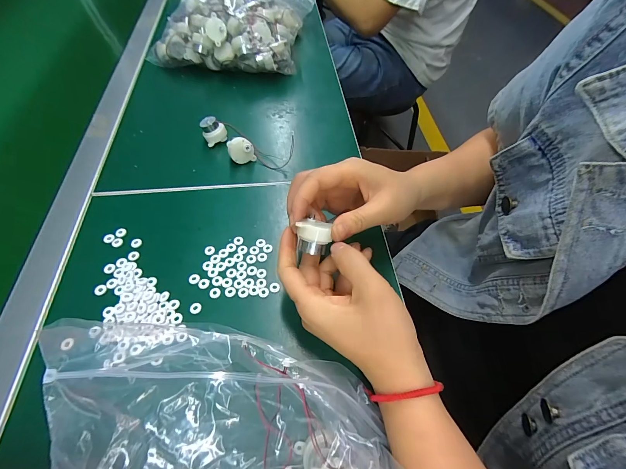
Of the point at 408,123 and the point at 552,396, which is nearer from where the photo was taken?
the point at 552,396

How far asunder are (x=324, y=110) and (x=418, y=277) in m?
0.295

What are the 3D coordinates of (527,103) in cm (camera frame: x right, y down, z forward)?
(19.2, -11.8, 25.9)

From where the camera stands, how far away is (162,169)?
0.380 m

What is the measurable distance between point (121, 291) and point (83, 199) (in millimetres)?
149

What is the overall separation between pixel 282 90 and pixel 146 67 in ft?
0.753

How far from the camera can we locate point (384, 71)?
788 millimetres

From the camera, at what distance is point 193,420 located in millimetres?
152

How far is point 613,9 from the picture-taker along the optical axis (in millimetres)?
174

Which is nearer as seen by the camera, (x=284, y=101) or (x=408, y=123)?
(x=284, y=101)

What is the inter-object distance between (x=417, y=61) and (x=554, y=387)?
2.811 feet

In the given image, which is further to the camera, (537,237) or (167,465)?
(537,237)

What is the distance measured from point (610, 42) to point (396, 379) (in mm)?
256

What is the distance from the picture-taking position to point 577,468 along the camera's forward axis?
18.1 centimetres

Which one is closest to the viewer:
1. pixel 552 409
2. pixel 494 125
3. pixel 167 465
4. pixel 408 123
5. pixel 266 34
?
pixel 167 465

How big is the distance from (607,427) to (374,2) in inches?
31.25

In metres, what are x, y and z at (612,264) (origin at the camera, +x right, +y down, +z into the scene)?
(0.187, 0.019, 0.181)

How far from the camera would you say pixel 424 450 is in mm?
178

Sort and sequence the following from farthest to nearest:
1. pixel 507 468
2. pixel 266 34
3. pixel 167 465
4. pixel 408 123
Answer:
1. pixel 408 123
2. pixel 266 34
3. pixel 507 468
4. pixel 167 465

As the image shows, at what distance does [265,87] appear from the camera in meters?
0.497

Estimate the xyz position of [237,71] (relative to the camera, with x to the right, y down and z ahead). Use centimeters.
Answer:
(-13.0, -28.0, 49.8)

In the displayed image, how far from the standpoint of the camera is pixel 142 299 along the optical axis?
28.0 cm

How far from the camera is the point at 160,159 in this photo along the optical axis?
391 millimetres
